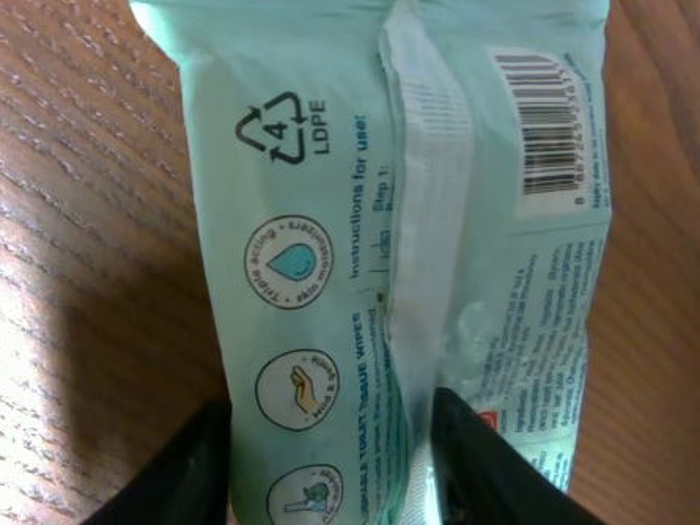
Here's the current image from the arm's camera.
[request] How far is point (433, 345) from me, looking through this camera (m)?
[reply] 0.086 metres.
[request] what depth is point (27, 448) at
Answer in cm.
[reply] 8.6 centimetres.
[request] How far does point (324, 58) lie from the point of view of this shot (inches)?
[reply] 2.8 inches.
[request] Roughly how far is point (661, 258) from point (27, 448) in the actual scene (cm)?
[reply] 15.2 centimetres.
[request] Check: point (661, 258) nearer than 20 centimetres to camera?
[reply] Yes.
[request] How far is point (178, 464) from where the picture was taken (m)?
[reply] 0.066 metres.
